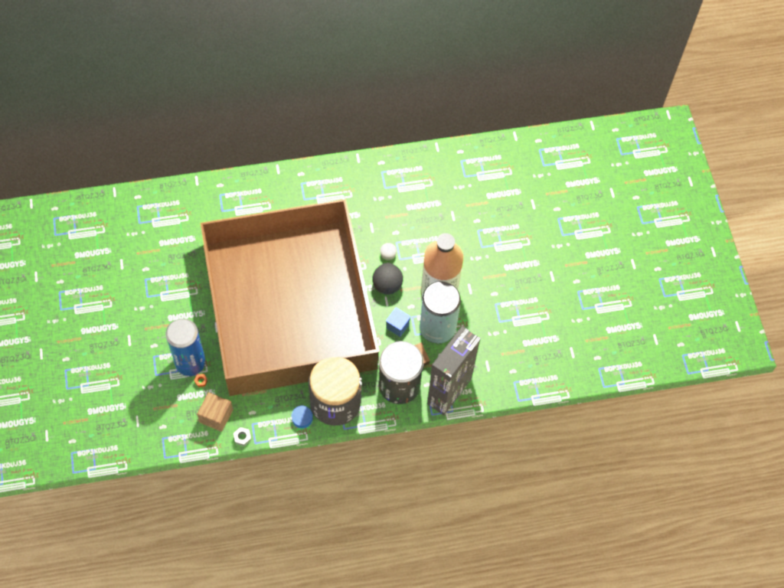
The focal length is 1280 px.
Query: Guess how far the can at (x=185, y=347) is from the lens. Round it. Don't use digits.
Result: seven feet
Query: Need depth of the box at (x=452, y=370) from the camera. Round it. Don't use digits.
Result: seven feet
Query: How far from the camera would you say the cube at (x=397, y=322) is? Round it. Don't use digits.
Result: seven feet
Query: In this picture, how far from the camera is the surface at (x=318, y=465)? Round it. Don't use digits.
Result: ten feet
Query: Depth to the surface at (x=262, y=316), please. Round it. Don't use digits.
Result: seven feet
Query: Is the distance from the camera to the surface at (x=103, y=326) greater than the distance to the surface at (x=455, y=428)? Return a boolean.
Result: false
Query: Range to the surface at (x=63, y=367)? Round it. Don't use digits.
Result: seven feet
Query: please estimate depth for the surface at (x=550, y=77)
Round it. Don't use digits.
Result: eight feet
